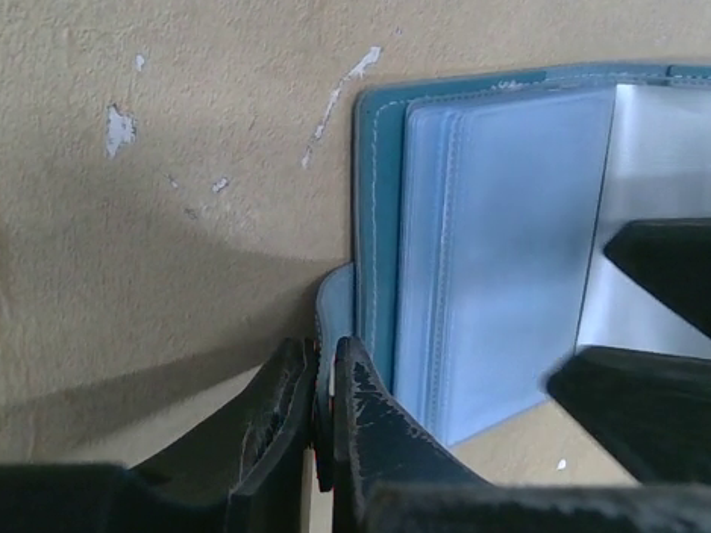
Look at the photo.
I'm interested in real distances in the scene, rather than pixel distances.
**Question:** distance from pixel (625, 382) to pixel (458, 138)?
**Answer:** About 6.6 cm.

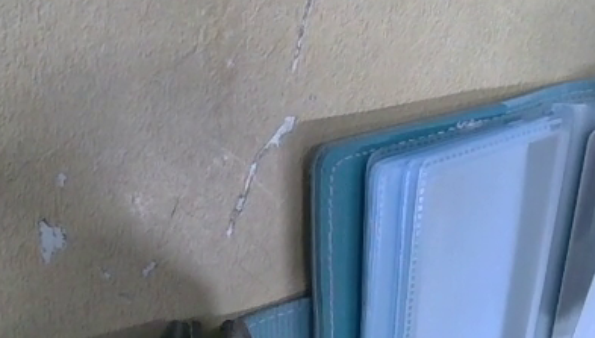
**Question:** distance from pixel (501, 170) to pixel (173, 129)?
**Answer:** About 8.5 cm.

